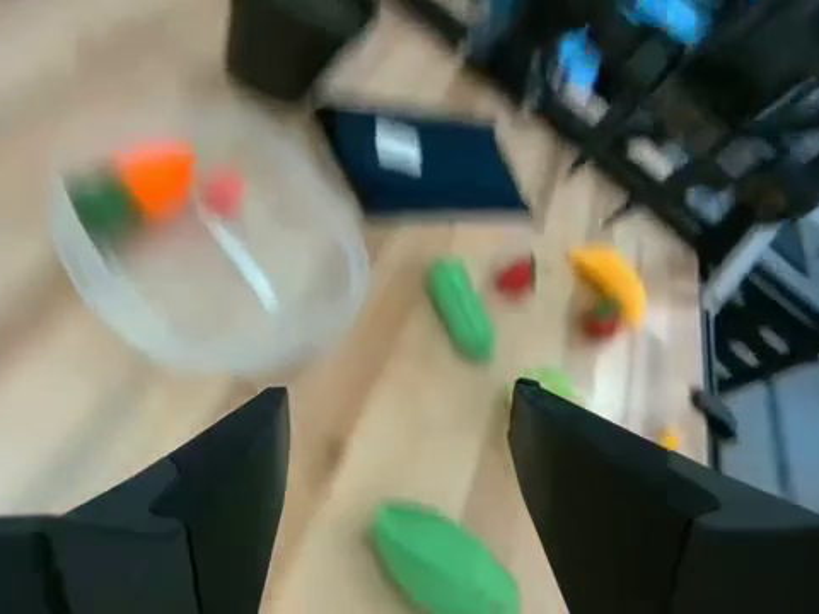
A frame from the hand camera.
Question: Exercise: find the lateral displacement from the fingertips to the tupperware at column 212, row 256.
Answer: left by 99 millimetres

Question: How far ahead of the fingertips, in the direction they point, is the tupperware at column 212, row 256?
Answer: around 261 millimetres

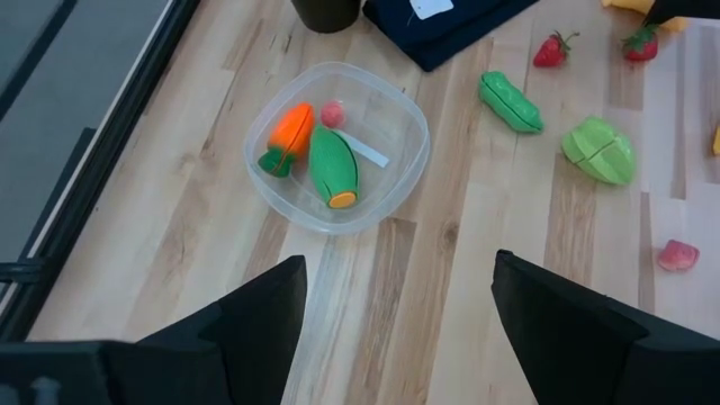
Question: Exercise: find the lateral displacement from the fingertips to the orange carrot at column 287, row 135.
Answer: left by 91 millimetres

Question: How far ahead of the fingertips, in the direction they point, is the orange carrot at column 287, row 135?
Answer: around 288 millimetres

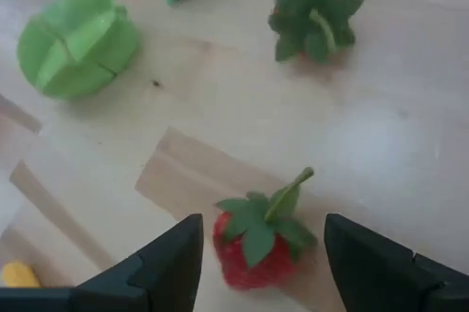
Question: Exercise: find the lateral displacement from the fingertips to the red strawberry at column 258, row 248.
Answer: left by 4 millimetres

